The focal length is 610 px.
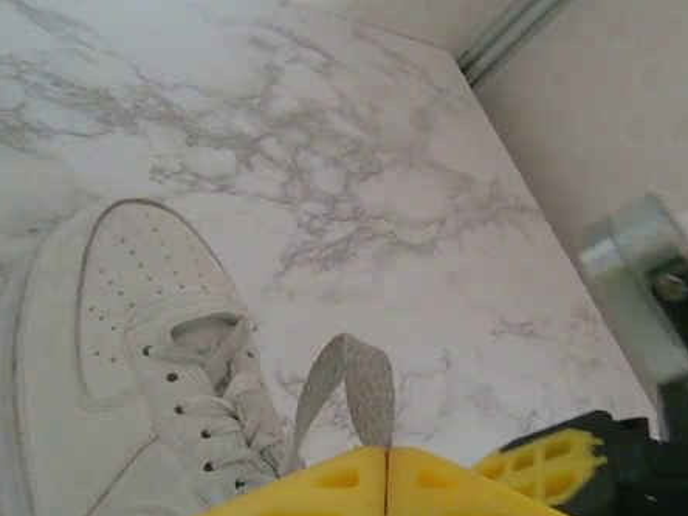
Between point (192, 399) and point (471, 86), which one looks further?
point (471, 86)

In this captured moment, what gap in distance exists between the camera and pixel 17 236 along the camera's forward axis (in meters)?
0.284

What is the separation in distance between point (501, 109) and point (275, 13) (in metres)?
0.332

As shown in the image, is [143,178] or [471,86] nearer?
[143,178]

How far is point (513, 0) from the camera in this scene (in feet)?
2.270

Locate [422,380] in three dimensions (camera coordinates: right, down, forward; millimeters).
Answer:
(52, 81, 395)

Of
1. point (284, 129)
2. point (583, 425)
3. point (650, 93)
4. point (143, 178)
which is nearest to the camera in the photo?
point (583, 425)

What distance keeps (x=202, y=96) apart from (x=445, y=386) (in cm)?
25.2

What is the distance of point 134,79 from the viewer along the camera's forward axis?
1.252 feet

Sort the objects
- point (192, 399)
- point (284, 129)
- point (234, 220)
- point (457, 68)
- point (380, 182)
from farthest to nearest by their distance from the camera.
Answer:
point (457, 68) → point (380, 182) → point (284, 129) → point (234, 220) → point (192, 399)

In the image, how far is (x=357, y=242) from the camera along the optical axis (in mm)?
431

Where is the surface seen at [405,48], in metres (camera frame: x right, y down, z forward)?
(0.066, -0.221, 0.652)

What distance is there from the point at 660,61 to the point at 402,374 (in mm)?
460

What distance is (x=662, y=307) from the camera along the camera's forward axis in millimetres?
131

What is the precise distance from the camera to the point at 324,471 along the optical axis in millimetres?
81

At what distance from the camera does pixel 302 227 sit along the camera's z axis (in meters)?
0.403

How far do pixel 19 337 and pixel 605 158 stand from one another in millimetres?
608

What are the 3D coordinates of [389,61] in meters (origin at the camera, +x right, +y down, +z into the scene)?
(0.046, -0.196, 0.615)

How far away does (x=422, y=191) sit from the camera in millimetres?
521

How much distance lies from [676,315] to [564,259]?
1.706 ft

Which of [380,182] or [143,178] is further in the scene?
[380,182]

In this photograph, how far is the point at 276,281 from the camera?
364 mm

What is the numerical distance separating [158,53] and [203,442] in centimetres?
29.3
